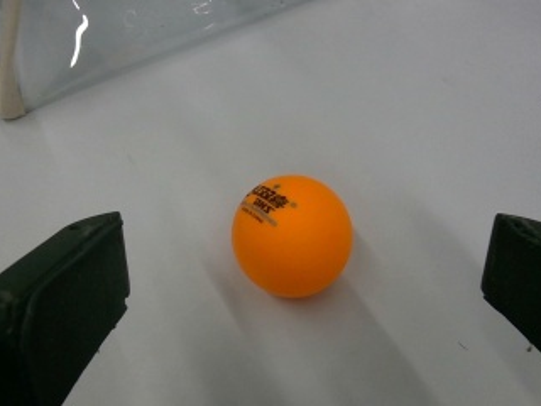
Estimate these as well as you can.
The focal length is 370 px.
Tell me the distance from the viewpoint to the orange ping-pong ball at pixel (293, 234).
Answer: That's 4.1 inches.
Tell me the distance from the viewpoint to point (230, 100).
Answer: That's 6.9 inches.
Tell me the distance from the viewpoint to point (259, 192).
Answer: That's 4.5 inches.
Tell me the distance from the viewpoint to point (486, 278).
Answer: That's 3.5 inches.
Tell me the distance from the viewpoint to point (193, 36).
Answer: That's 7.8 inches.
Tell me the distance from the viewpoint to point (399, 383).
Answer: That's 4.7 inches.
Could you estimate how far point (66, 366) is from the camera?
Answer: I'd estimate 2.5 inches.
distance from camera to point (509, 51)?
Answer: The camera is 7.8 inches from point (509, 51).
